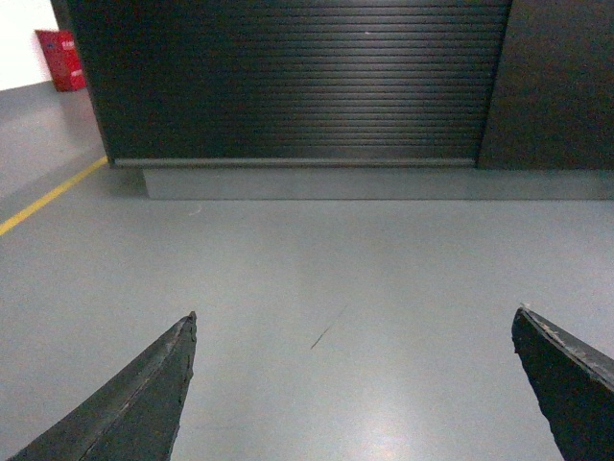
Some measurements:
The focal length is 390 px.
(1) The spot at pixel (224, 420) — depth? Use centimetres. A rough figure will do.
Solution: About 72 centimetres.
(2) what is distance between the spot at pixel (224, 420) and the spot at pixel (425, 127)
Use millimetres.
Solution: The distance is about 1063 millimetres.
